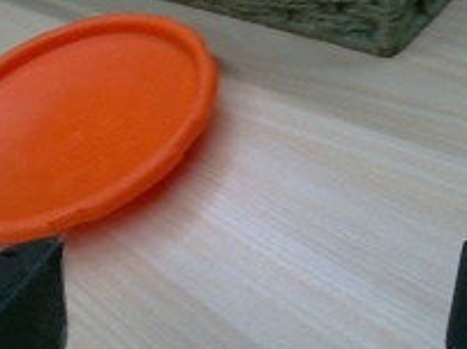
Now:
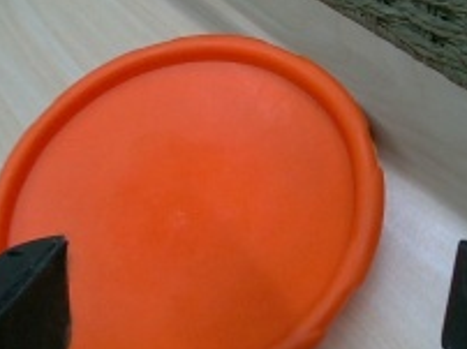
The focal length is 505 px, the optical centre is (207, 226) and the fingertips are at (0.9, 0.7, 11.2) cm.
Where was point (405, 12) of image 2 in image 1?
out of view
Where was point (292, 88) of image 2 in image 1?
[155, 39]
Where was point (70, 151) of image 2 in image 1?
out of view
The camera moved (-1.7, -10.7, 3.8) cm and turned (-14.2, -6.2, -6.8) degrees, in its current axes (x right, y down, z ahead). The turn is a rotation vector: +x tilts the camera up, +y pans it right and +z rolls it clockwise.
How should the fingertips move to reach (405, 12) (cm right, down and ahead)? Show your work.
Same point in image 1: out of view, so can't triangulate
Depth by eye: about 18.6 cm
Right of the camera = (x - centre x) * depth / focal length = (405 - 207) * 18.6 / 505 = 7.3 cm
Down from the camera = (y - centre y) * depth / focal length = (12 - 226) * 18.6 / 505 = -7.9 cm
Offset = (right, down, depth) - fingertips = (7.3, -7.9, 18.6) - (0.9, 0.7, 11.2) = (6.4, -8.6, 7.4) cm
If I closed now, would that point be between the fingertips? no
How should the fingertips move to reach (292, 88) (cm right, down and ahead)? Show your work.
Same point in image 1: (155, 39)
Lens distortion: small
Corrected for the turn = (155, 39) rotated by (14.2, 6.2, 6.8) degrees = (240, -123)
Shift in y = -123 - 88 = -211 px
Pixels from centre = -123 - 226 = -349 px
Depth = (focal length * move down - pixels from centre * move ahead) / shift = (505 * (-10.7) - (-349) * 3.8) / (-211) = (-5403.5 - (-1326.2)) / (-211) = -4077.3 / (-211) = 19.3 cm
Right of the camera = (x - centre x) * depth / focal length = (292 - 207) * 19.3 / 505 = 3.2 cm
Down from the camera = (y - centre y) * depth / focal length = (88 - 226) * 19.3 / 505 = -5.3 cm
Offset = (right, down, depth) - fingertips = (3.2, -5.3, 19.3) - (0.9, 0.7, 11.2) = (2.3, -6.0, 8.1) cm
If I closed now, would that point be between the fingertips? no
